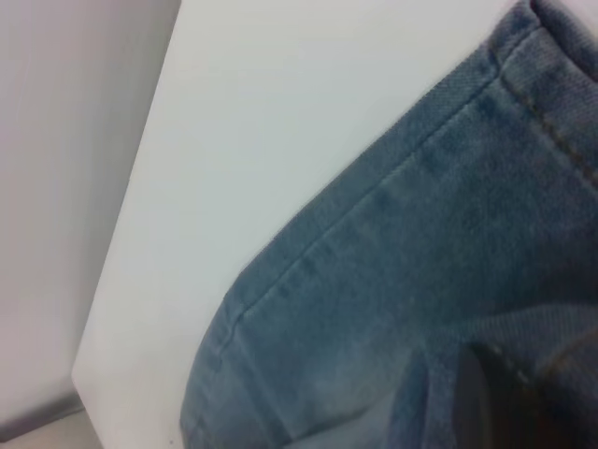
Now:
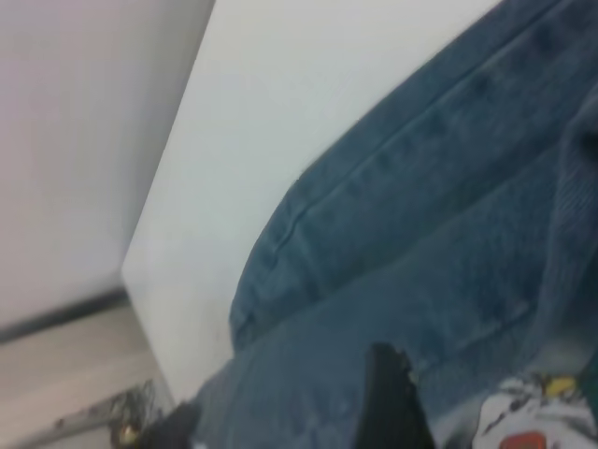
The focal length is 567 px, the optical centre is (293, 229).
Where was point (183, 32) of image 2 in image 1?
[120, 144]
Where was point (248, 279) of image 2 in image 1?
[195, 382]
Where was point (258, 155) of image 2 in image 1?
[196, 259]
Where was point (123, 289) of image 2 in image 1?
[75, 393]
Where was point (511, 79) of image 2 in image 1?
[406, 194]
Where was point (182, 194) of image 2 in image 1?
[127, 296]
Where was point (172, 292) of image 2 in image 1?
[124, 396]
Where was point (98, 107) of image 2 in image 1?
[37, 218]
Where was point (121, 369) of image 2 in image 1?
out of view
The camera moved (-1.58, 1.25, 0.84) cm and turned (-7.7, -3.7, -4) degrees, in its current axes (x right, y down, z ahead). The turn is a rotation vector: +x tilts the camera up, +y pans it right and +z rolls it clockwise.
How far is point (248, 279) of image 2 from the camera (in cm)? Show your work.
Same point in image 1: (195, 382)
Lens distortion: small
Corrected for the turn = (195, 382) rotated by (7.7, 3.7, 4) degrees = (227, 296)
Shift in x = 227 - 248 = -21 px
Pixels from centre = 227 - 293 = -66 px
Depth = (focal length × move right - pixels from centre × move ahead) / shift = (567 × (-1.58) - (-66) × 0.84) / (-21) = (-895.86 - (-55.44)) / (-21) = -840.42 / (-21) = 40.0 cm
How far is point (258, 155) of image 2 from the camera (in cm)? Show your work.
Same point in image 1: (196, 259)
Lens distortion: small
Corrected for the turn = (196, 259) rotated by (7.7, 3.7, 4) degrees = (234, 177)
Shift in x = 234 - 258 = -24 px
Pixels from centre = 234 - 293 = -59 px
Depth = (focal length × move right - pixels from centre × move ahead) / shift = (567 × (-1.58) - (-59) × 0.84) / (-24) = (-895.86 - (-49.56)) / (-24) = -846.3 / (-24) = 35.3 cm
